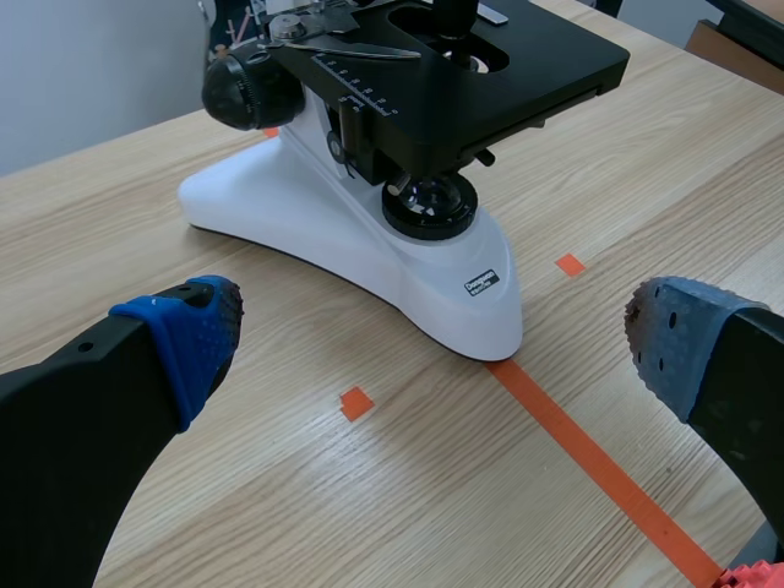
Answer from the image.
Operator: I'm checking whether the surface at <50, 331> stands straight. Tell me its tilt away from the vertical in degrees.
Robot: 90
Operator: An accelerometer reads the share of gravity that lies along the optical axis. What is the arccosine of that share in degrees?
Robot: 38
